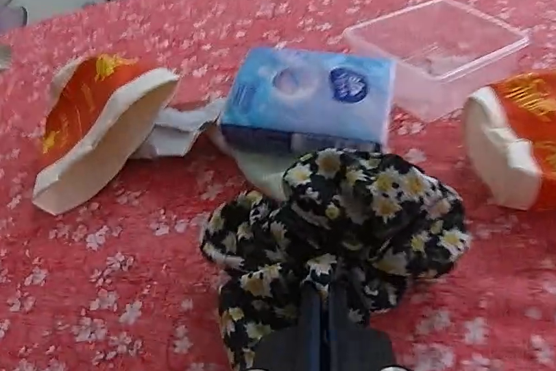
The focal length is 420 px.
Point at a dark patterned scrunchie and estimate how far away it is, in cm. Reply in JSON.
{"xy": [369, 220], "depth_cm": 13.0}
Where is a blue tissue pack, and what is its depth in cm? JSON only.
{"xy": [290, 102], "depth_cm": 18.5}
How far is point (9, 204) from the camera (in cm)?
19.9
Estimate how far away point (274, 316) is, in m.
0.124
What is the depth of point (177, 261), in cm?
16.7
